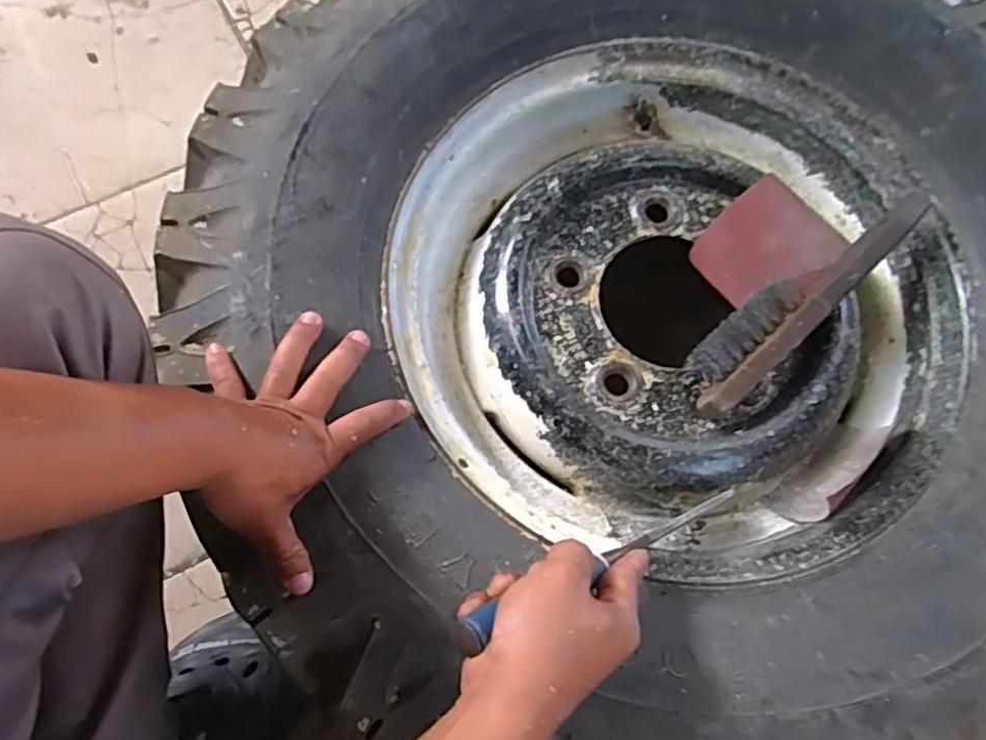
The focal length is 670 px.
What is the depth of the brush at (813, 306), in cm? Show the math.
Opposite edges: (914, 194), (700, 413)
Actual size across the line of sight ≈ 22.6 cm
Size in the image = √((914 - 700)² + (413 - 194)²) = 306 px
Distance = focal length × actual size / size in the image = 670 × 22.6 / 306 = 49.5 cm
